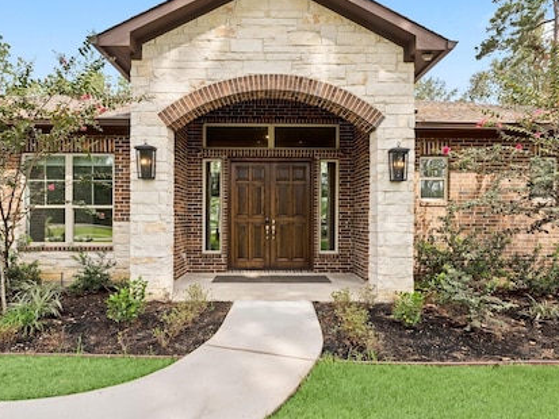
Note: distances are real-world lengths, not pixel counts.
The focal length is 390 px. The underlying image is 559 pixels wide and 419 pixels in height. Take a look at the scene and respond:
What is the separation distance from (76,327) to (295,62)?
15.2ft

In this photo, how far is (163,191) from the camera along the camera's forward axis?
18.6 ft

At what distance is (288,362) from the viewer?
3.62 meters

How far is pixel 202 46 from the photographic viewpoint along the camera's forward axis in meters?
5.71

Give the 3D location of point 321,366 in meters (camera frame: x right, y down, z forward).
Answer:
(0.39, 1.47, 3.57)

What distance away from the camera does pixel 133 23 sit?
535 cm

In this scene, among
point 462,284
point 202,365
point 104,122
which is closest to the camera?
point 202,365

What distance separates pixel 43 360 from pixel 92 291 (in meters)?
2.64

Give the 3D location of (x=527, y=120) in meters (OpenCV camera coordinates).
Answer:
(3.24, -1.16, 5.16)

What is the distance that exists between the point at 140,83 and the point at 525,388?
5871 mm

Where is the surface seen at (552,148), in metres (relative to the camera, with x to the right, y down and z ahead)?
(3.47, -0.78, 5.00)

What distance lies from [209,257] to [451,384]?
5656mm

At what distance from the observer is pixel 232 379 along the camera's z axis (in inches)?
130

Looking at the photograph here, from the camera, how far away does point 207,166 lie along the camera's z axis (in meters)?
8.18

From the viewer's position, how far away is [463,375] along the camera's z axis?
3509 mm

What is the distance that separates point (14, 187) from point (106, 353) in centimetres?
253

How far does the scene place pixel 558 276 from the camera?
21.0ft

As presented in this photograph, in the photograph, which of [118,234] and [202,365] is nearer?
[202,365]

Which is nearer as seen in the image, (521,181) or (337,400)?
(337,400)

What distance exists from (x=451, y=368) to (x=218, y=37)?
17.0 ft

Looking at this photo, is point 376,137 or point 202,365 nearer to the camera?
point 202,365

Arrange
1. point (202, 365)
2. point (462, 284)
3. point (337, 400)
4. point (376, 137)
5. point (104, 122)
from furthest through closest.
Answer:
1. point (104, 122)
2. point (376, 137)
3. point (462, 284)
4. point (202, 365)
5. point (337, 400)

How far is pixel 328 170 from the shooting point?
8245mm
